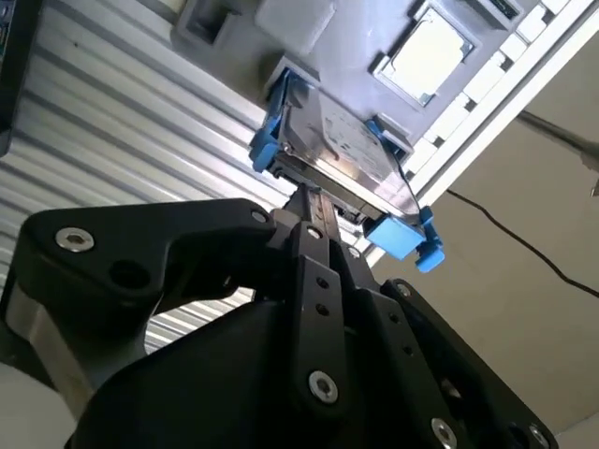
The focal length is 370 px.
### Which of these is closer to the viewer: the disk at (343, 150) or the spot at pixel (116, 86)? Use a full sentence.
Between the disk at (343, 150) and the spot at pixel (116, 86), the one that comes first in depth is the disk at (343, 150).

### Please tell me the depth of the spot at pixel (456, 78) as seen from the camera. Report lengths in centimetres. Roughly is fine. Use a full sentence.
The distance from the camera to the spot at pixel (456, 78) is 30 cm.

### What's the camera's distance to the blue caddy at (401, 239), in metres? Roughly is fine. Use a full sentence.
The blue caddy at (401, 239) has a depth from the camera of 0.20 m.

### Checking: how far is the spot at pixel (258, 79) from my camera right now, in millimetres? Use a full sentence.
From the viewpoint of this photo, the spot at pixel (258, 79) is 305 mm away.

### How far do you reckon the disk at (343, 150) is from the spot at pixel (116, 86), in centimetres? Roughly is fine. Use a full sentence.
The spot at pixel (116, 86) lies at a distance from the disk at (343, 150) of about 22 cm.

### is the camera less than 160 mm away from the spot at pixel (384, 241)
No

